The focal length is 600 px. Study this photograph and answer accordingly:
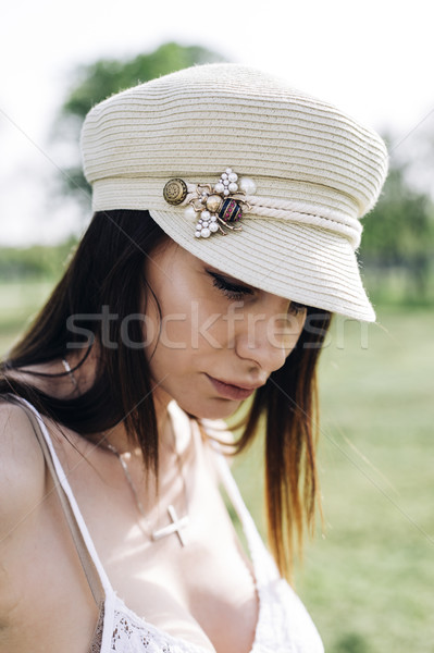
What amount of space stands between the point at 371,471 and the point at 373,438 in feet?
3.34

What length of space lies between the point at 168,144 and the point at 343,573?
3.36m

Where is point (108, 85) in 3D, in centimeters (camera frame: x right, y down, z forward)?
(-349, -774, 1939)

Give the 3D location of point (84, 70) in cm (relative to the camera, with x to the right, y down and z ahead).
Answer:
(-439, -848, 2000)

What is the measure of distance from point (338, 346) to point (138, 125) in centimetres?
201

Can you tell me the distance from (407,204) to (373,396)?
18759 millimetres

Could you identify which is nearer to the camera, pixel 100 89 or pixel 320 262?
pixel 320 262

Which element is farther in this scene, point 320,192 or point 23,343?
point 23,343

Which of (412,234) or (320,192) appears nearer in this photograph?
(320,192)

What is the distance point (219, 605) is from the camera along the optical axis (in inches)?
59.8

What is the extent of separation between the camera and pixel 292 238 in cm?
124

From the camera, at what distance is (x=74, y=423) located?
4.75 feet

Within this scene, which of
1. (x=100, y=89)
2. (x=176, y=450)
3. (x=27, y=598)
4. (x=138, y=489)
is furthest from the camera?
(x=100, y=89)

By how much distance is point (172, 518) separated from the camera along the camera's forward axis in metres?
1.62

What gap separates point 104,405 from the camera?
1493 mm

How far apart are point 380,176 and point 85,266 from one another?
76 centimetres

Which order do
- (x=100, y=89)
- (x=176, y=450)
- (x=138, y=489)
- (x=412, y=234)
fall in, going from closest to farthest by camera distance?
(x=138, y=489) < (x=176, y=450) < (x=100, y=89) < (x=412, y=234)

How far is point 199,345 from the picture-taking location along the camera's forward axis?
1340 millimetres

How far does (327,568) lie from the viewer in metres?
3.89

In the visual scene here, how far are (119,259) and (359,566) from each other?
327cm

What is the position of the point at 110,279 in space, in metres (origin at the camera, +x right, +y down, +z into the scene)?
(-0.25, -0.11, 1.43)

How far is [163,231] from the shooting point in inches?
52.2

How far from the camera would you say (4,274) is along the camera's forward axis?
23078 mm
